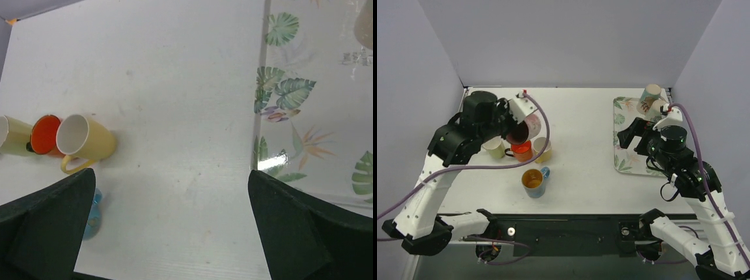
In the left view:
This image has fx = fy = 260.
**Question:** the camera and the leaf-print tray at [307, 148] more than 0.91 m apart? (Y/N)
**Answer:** N

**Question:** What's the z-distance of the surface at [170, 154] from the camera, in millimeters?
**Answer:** 503 mm

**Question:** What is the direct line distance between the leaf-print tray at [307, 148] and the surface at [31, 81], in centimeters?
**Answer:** 72 cm

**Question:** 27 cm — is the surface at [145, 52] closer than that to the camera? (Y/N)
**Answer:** N

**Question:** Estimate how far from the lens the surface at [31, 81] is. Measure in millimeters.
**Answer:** 712 mm

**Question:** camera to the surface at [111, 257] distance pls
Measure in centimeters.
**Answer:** 49 cm

